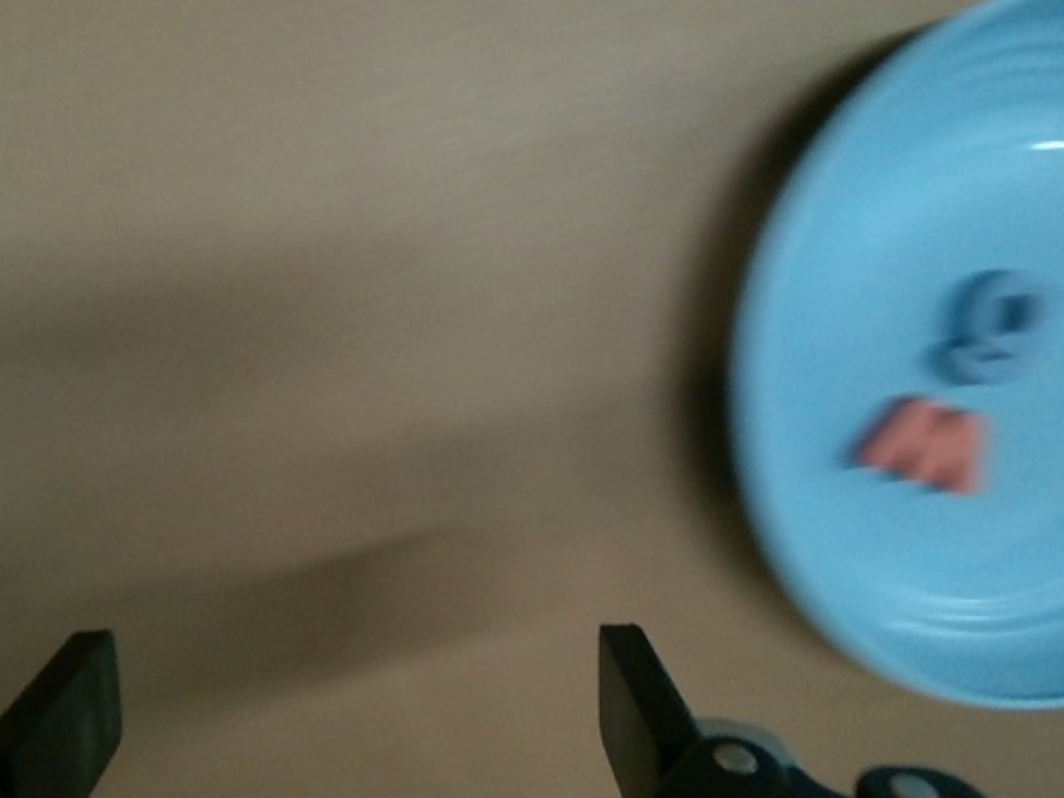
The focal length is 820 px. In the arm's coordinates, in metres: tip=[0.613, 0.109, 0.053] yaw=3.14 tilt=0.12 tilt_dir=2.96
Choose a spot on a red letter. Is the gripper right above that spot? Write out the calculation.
Red letter: at (923, 442)
Where the gripper would land: (347, 535)
Error right in the picture ≈ 0.161 m
Error up in the picture ≈ 0.019 m
Picture right, in the arm's axes = (cos(yaw), sin(yaw)) = (cos(3.14), sin(3.14)) = (-1.000, 0.002)
Picture up, in the arm's axes = (-sin(yaw), cos(yaw)) = (-0.002, -1.000)
Move = error right * picture right + error up * picture up = 0.161 * (-1.000, 0.002) + 0.019 * (-0.002, -1.000) = (-0.161, -0.019) m
Goal = tip + move = (0.613, 0.109) + (-0.161, -0.019) = (0.452, 0.090) m
Length of the move = sqrt((-0.161)^2 + (-0.019)^2) = 0.162 m
Lined up (within 0.02 m)? 0.162 >= 0.02, so no
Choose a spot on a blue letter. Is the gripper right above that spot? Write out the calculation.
Blue letter: at (993, 330)
Where the gripper would land: (347, 535)
Error right in the picture ≈ 0.183 m
Error up in the picture ≈ 0.050 m
Picture right, in the arm's axes = (cos(yaw), sin(yaw)) = (cos(3.14), sin(3.14)) = (-1.000, 0.002)
Picture up, in the arm's axes = (-sin(yaw), cos(yaw)) = (-0.002, -1.000)
Move = error right * picture right + error up * picture up = 0.183 * (-1.000, 0.002) + 0.050 * (-0.002, -1.000) = (-0.183, -0.050) m
Goal = tip + move = (0.613, 0.109) + (-0.183, -0.050) = (0.430, 0.059) m
Length of the move = sqrt((-0.183)^2 + (-0.050)^2) = 0.190 m
Lined up (within 0.02 m)? 0.190 >= 0.02, so no
